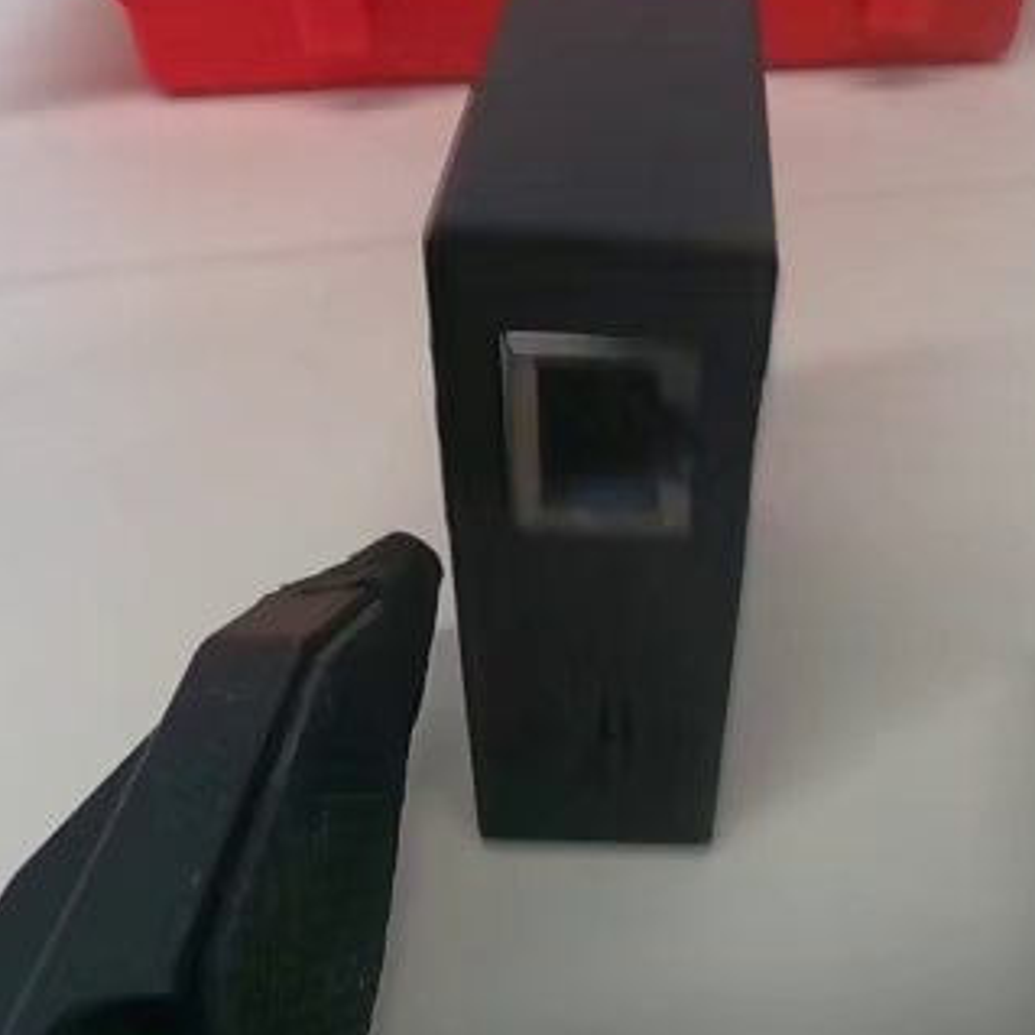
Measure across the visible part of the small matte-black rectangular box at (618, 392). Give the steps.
Real size ≈ 1.9 cm
Endpoints: (436, 392), (757, 392)
Size in the image = 757 - 436 = 321 px
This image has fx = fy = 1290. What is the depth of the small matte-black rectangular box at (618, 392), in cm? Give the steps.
Depth = focal length × real size / size in the image = 1290 × 1.9 / 321 = 7.6 cm
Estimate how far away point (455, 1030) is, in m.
0.091
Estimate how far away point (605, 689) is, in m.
0.089
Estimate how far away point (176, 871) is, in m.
0.061
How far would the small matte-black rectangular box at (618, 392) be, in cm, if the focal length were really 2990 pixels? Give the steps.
Depth = focal length × real size / size in the image = 2990 × 1.9 / 321 = 17.7 cm
